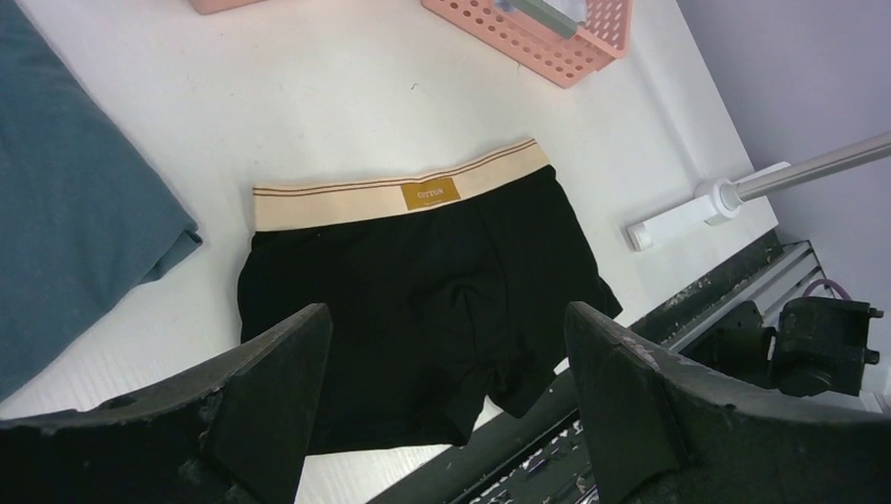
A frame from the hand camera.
Seen from the wrist camera, if the arm fetches the waistband @ column 292, row 207 and brings it back to the gripper's starting point, is the trip back a move to the left?
A) yes
B) no
Answer:
B) no
If you subtract the horizontal image position of the underwear @ column 443, row 257 from that of the waistband @ column 292, row 207, measured from the left edge, is the result positive?
A) no
B) yes
Answer:
A) no
